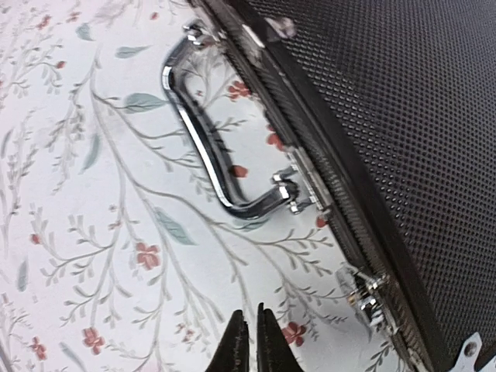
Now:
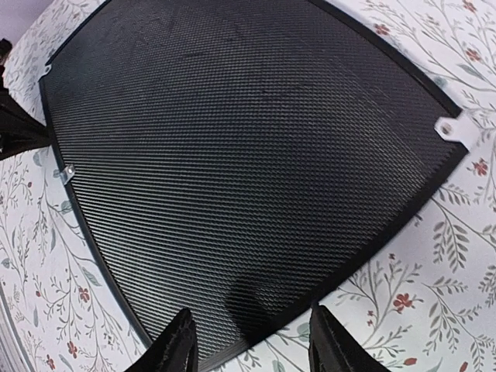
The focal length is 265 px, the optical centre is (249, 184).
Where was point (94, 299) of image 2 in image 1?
[172, 266]
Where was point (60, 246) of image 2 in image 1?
[106, 166]
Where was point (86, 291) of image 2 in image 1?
[154, 250]
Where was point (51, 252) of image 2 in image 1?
[83, 173]
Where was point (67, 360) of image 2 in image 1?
[77, 354]
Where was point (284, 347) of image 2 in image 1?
hidden
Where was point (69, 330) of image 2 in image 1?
[93, 310]
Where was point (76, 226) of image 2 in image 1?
[158, 136]
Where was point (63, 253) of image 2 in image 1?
[111, 178]
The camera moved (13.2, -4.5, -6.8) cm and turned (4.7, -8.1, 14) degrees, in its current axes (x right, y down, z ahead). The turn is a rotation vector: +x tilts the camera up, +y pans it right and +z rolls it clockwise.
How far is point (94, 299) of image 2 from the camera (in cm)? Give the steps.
Same point in image 1: (172, 266)
Lens distortion: too large to triangulate
Depth by eye ~ 19.7 cm
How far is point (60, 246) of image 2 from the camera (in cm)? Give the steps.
Same point in image 1: (106, 166)
Lens distortion: too large to triangulate
Depth by eye ~ 21.9 cm
